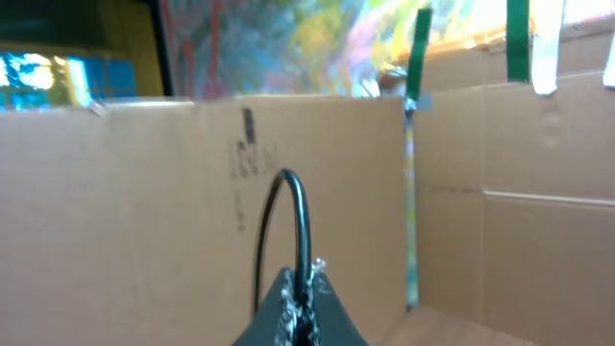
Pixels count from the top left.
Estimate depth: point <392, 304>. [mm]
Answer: 1008 mm
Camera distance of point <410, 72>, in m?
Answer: 1.01 m
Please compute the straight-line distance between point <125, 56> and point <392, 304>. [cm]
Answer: 217 cm
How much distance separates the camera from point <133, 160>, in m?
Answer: 0.44 m
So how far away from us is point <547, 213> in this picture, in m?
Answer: 0.82 m
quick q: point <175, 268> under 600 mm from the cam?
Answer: Yep
